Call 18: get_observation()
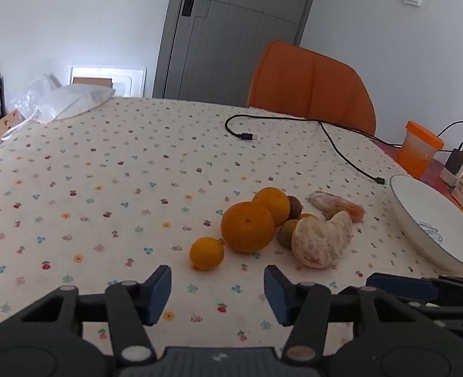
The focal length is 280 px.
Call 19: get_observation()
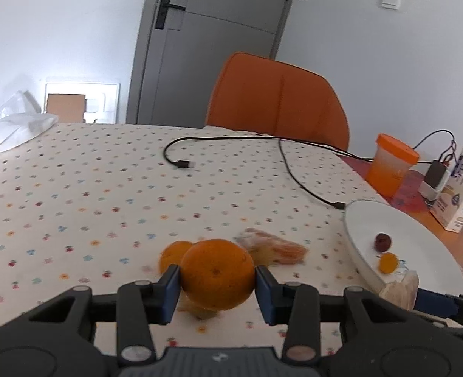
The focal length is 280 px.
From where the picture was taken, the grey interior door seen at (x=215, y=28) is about 1.503 m away.
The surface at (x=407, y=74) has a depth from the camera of 0.875 m.
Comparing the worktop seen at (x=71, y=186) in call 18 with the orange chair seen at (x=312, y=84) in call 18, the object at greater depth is the orange chair.
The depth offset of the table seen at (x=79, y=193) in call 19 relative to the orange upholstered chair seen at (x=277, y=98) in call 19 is -0.532 m.
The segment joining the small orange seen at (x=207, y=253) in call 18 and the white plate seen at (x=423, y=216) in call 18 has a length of 0.370 m.
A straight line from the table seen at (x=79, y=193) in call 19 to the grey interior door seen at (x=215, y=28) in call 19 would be 1.564 m long.
